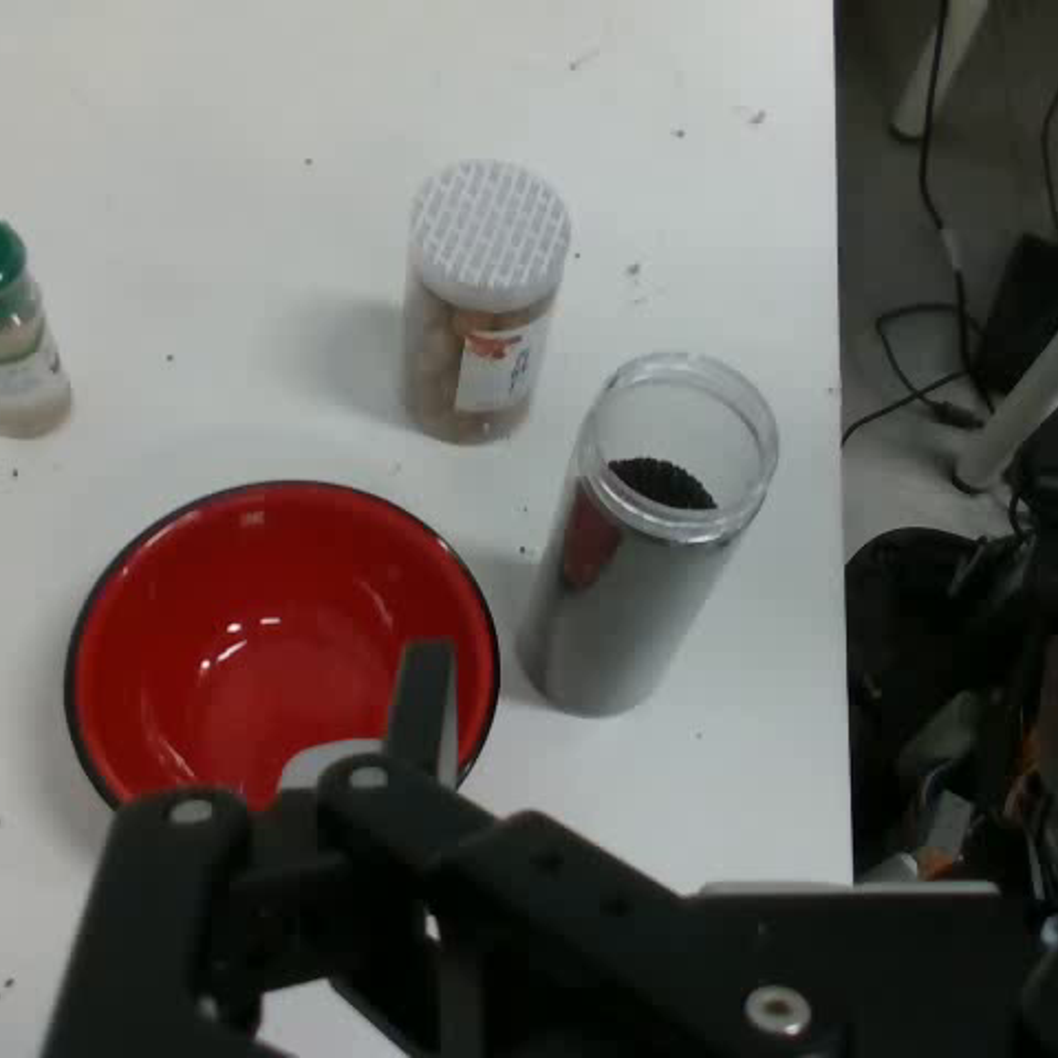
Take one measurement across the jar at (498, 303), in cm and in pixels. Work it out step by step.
Real size ≈ 5.9 cm
Edges: (407, 296), (552, 308)
Size in pixels = √((552 − 407)² + (308 − 296)²) = 145 px
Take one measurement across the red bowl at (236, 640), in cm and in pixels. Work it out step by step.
Real size ≈ 15.6 cm
Edges: (71, 644), (497, 644)
Size in pixels = 497 − 71 = 426 px
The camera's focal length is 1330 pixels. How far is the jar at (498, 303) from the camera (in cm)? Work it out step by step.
Depth = focal length × real size ÷ size in pixels = 1330 × 5.9 ÷ 145 = 54.1 cm
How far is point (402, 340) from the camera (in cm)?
59.6
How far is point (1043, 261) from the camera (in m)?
1.43
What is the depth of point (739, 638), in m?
0.59
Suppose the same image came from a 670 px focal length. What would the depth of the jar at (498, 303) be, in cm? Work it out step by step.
Depth = focal length × real size ÷ size in pixels = 670 × 5.9 ÷ 145 = 27.3 cm
